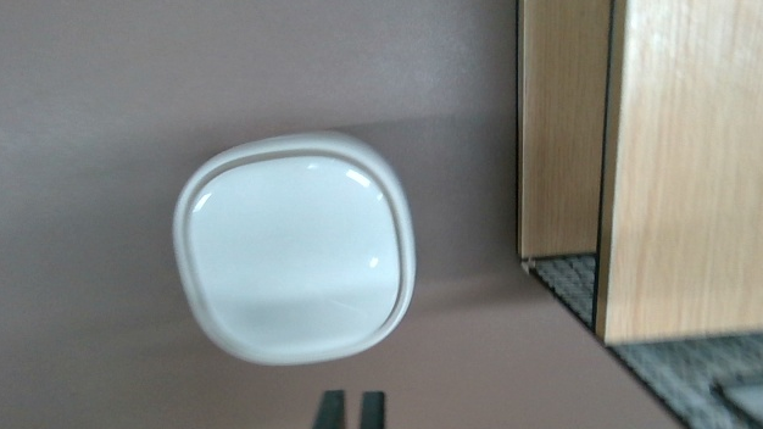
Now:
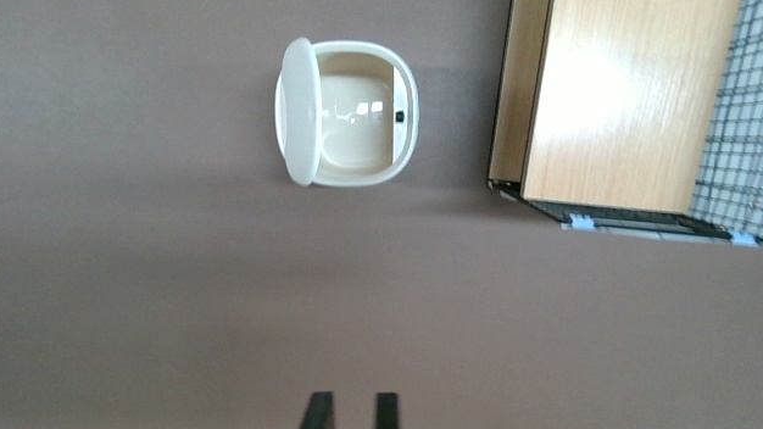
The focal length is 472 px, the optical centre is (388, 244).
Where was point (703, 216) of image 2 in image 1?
out of view
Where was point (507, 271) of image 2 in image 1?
[558, 364]
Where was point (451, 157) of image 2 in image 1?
[461, 234]
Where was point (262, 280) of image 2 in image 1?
[234, 428]
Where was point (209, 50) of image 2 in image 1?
[89, 145]
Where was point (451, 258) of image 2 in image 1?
[480, 362]
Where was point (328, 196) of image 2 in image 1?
hidden
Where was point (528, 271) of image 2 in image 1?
[585, 360]
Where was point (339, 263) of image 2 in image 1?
hidden
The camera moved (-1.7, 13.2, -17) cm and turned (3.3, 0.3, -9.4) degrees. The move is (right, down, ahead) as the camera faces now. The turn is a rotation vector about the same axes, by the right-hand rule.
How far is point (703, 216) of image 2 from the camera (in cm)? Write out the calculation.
Same point in image 1: out of view, so can't triangulate
Depth by eye ≈ 39.3 cm
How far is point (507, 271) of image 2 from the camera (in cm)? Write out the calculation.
Same point in image 1: (558, 364)
Lens distortion: small
Corrected for the turn = (558, 364) rotated by (-3.3, -0.3, 9.4) degrees = (534, 420)
Disparity in y = 420 − 271 = 149 px
Pixels from centre = 420 − 244 = 176 px
Depth = (focal length × move down − pixels from centre × move ahead) ÷ disparity = (472 × 13.2 − 176 × (-17)) ÷ 149 = (6230.4 − (-2992)) ÷ 149 = 9222.4 ÷ 149 = 61.9 cm
